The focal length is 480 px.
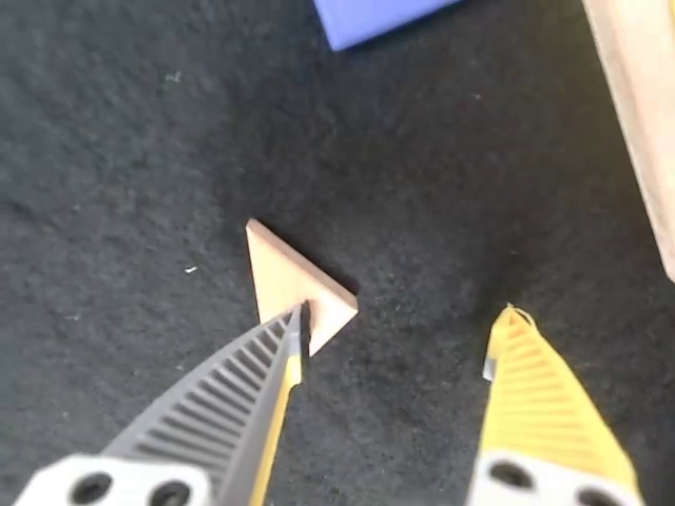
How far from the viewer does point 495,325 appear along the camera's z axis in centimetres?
11.5

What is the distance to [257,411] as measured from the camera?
88 millimetres

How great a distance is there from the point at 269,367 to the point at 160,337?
0.043m

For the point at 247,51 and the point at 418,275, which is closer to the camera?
the point at 247,51

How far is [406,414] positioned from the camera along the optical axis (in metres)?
0.140

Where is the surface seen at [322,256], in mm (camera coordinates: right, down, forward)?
(-1, 2, 118)

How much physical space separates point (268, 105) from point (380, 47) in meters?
0.026

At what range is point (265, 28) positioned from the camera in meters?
0.096

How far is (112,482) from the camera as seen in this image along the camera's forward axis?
70 millimetres

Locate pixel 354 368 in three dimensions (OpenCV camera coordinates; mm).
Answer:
(8, 34, 133)

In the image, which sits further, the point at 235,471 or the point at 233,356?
the point at 233,356

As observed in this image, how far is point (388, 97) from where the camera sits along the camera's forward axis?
0.336 ft

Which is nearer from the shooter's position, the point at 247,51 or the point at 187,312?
the point at 247,51

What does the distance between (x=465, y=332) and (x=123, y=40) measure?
0.346 ft

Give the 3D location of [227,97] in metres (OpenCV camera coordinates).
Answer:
(-0.021, -0.032, 0.102)

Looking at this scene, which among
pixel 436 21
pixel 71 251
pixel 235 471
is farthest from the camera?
pixel 71 251

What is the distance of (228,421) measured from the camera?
85mm

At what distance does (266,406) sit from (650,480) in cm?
14.0

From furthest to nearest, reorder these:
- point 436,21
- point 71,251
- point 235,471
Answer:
1. point 71,251
2. point 436,21
3. point 235,471

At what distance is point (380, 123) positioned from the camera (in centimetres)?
10.5

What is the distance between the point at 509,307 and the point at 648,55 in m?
0.062

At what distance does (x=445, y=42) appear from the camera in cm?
9.8

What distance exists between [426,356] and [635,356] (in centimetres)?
5.7
